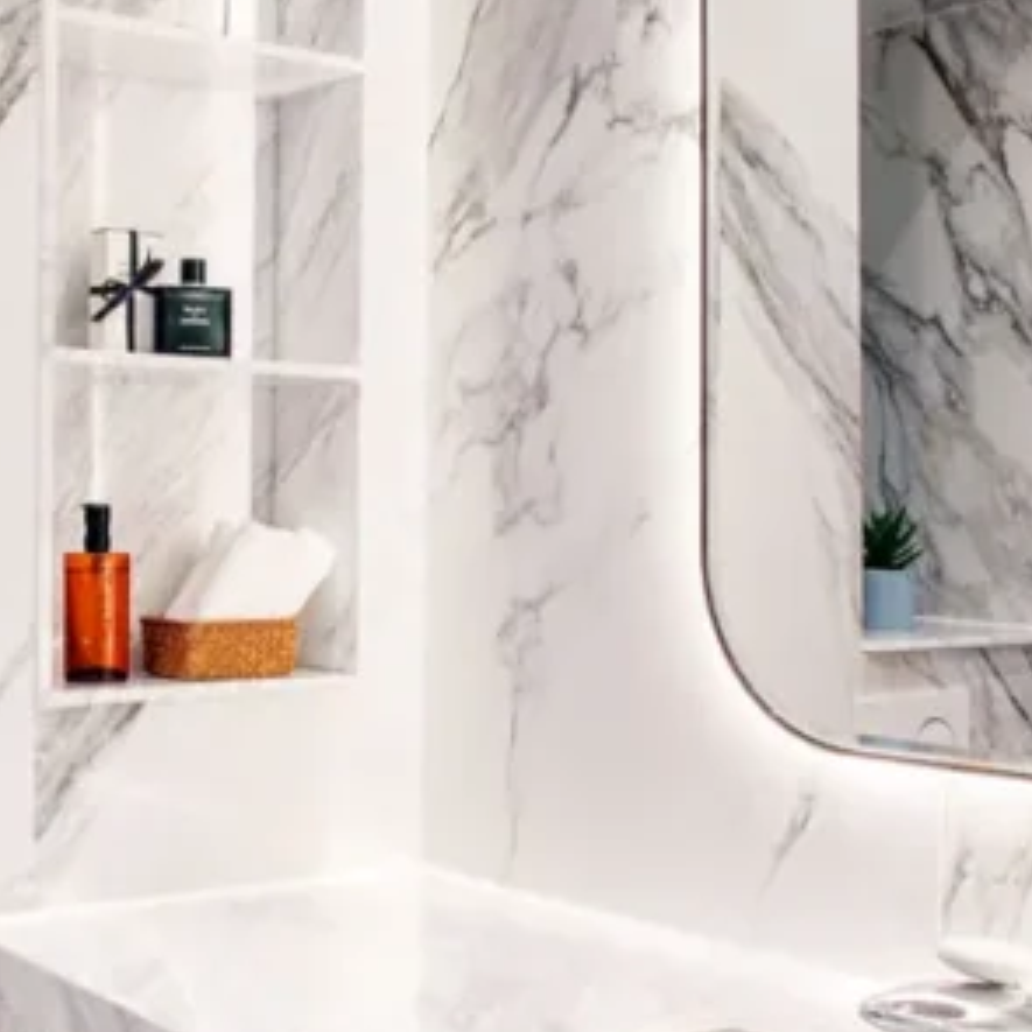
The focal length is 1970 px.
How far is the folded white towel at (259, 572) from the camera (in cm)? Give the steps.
Opposite edges: (163, 616), (332, 546)
True size ~ 19.5 cm
Apparent size = sqrt((332 - 163)**2 + (616 - 546)**2) = 183 px
Distance from the camera = focal length * true size / apparent size = 1970 * 19.5 / 183 = 209.9 cm
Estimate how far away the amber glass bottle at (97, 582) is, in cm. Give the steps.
Opposite edges: (98, 502), (97, 685)
True size ~ 18.7 cm
Apparent size = sqrt((98 - 97)**2 + (685 - 502)**2) = 183 px
Distance from the camera = focal length * true size / apparent size = 1970 * 18.7 / 183 = 201.3 cm
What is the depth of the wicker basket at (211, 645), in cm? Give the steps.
Opposite edges: (141, 648), (299, 652)
True size ~ 16.8 cm
Apparent size = sqrt((299 - 141)**2 + (652 - 648)**2) = 158 px
Distance from the camera = focal length * true size / apparent size = 1970 * 16.8 / 158 = 209.5 cm
